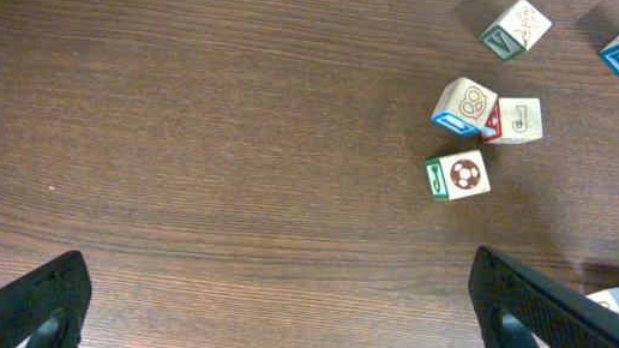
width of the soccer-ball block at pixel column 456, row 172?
I'd estimate 3.9 cm.

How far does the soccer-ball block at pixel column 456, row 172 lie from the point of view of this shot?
Maybe 27.4 cm.

